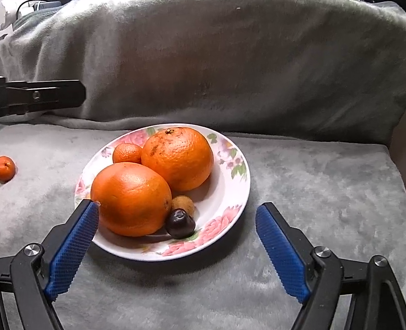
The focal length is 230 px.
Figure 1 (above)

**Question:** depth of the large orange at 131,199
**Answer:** 6.5 inches

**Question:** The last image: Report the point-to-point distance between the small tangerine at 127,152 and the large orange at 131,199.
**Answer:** 3.4 inches

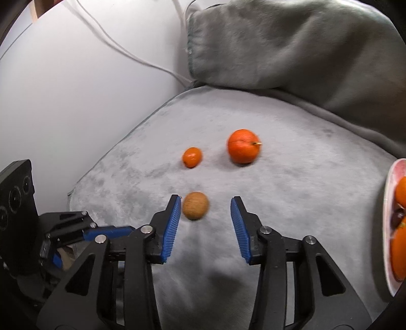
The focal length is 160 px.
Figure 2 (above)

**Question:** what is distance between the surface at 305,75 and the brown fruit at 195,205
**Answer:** 9.6 inches

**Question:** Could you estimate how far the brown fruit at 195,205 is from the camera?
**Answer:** 6.0 inches

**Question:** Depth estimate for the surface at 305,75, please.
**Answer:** 7.1 inches

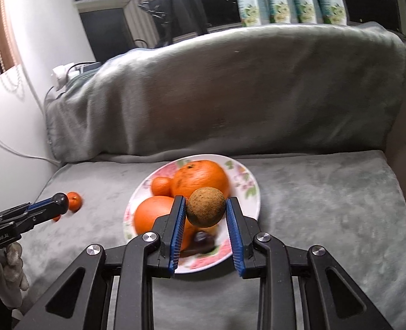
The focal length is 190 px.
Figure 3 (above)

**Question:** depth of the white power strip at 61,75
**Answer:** 12.4 inches

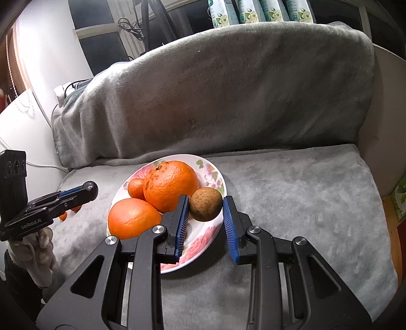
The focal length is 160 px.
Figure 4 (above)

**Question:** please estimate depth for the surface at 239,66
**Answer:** 6.6 inches

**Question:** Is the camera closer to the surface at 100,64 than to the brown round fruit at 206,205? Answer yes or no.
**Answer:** no

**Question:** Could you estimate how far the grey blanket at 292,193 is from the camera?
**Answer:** 6.7 inches

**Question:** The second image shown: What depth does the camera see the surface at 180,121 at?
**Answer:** 11.4 inches

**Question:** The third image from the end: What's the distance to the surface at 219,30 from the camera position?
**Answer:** 9.0 inches

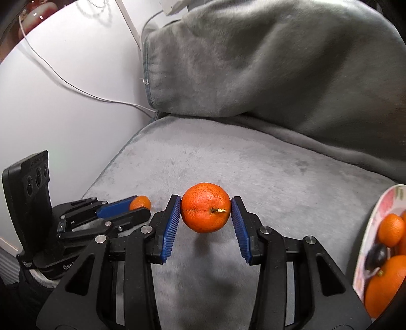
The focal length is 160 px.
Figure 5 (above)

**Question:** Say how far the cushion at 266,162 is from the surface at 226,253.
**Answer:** 4.9 inches

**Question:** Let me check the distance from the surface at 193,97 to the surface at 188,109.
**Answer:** 1.3 inches

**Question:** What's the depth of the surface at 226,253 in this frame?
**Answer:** 5.5 inches

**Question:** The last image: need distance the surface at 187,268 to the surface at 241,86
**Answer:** 9.0 inches

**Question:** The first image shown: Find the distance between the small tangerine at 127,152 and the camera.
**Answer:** 9.3 inches

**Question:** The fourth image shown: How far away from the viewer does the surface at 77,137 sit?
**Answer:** 12.9 inches

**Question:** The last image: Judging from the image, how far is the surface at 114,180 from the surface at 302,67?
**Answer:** 13.7 inches

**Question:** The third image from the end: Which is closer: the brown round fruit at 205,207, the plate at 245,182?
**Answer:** the brown round fruit

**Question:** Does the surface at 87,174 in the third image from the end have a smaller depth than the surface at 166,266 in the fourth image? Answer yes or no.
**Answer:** no

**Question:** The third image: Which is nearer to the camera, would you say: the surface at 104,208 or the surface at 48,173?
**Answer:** the surface at 104,208

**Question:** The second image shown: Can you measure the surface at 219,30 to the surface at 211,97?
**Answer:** 5.9 inches

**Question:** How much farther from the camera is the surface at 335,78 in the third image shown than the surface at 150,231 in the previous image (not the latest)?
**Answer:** 4.0 inches

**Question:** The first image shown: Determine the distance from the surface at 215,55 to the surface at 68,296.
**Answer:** 11.9 inches

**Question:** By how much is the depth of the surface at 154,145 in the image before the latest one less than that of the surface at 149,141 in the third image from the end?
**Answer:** 1.9 inches

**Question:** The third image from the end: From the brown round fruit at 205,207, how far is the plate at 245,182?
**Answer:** 4.7 inches

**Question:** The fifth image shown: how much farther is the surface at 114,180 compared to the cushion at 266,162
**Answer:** 3.0 inches

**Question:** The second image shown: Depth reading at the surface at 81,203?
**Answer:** 8.8 inches

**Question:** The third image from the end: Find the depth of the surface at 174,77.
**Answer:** 9.6 inches

